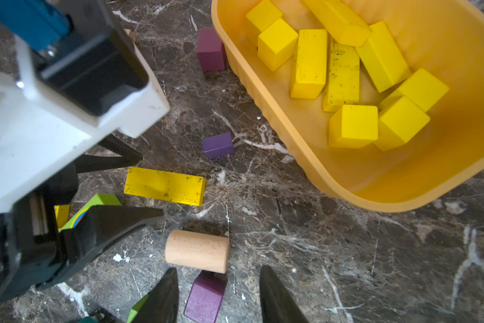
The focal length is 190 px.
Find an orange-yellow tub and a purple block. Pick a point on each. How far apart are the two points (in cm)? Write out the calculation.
Orange-yellow tub: pixel (388, 203), depth ≈ 13.1 cm
Purple block: pixel (205, 298), depth ≈ 17.0 cm
Gap across the image ≈ 15.5 cm
Depth gap = 17.0 - 13.1 = 3.9 cm
Total distance = √(gap across the image² + depth gap²) = √(15.5² + 3.9²) = 16.0 cm
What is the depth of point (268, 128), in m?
0.22
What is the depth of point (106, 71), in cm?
6.9
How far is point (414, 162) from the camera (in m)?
0.18
